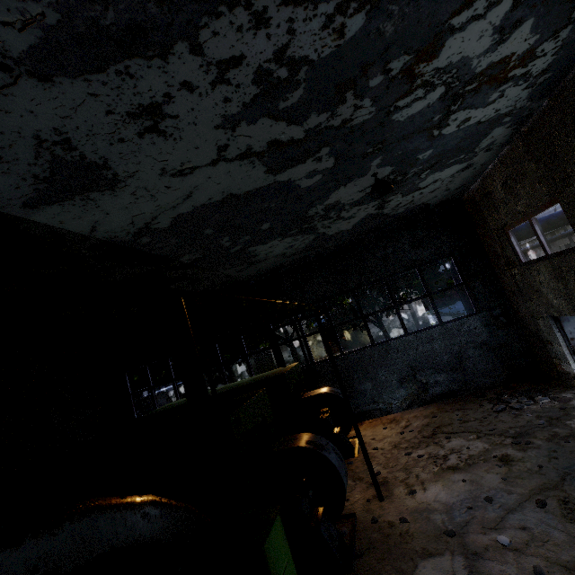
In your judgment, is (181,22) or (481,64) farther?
(481,64)

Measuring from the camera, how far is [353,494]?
6914 mm

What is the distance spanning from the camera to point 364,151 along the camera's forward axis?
5520 mm

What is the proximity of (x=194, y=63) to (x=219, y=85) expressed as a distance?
0.37 m

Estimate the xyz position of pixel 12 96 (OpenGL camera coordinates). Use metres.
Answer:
(-2.53, 1.76, -2.64)

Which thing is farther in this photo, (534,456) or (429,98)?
(534,456)

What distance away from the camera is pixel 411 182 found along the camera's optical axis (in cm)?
784

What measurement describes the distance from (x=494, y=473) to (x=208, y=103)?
846 cm

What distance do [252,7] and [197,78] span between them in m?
0.85

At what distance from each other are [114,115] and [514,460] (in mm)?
9341

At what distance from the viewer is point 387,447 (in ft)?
28.2

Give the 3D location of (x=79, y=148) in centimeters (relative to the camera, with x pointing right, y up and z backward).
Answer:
(-247, 165, -341)

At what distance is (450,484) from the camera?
613cm

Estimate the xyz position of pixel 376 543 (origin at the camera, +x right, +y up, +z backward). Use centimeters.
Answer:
(164, -468, -526)

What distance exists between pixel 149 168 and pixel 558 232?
95277 mm

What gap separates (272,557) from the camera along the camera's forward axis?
2527 mm

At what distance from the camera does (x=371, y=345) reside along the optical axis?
1148 centimetres

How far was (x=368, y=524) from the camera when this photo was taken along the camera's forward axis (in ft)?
19.0

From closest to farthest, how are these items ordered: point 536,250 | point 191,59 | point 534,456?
point 191,59 → point 534,456 → point 536,250

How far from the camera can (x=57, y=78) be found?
262 cm

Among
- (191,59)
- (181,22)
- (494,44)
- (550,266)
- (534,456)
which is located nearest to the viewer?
(181,22)

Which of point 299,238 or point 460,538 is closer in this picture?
point 460,538

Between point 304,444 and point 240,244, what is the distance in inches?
206
